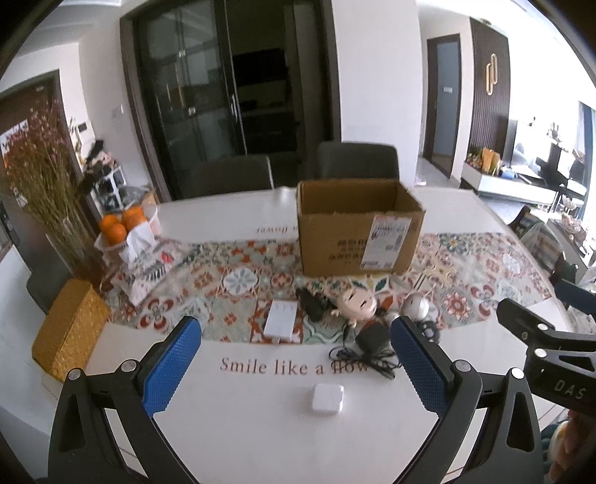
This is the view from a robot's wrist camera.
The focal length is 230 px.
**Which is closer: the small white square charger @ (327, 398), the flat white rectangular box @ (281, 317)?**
That's the small white square charger.

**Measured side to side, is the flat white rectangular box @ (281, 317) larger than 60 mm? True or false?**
False.

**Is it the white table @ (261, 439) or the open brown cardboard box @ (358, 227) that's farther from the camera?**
The open brown cardboard box is the farther one.

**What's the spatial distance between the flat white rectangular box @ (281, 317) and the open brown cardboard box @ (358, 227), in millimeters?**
209 mm or so.

